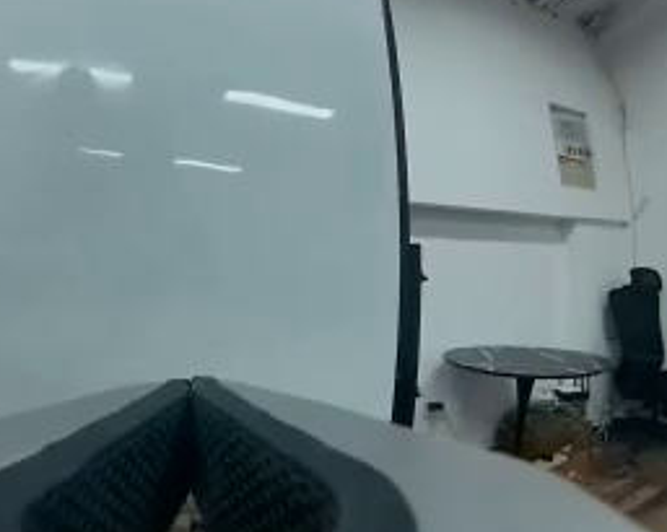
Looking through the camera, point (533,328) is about 2.7 m away.
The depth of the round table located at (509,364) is 2.0 m.
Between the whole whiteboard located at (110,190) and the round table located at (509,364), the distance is 2.0 m.
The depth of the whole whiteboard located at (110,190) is 0.5 m.
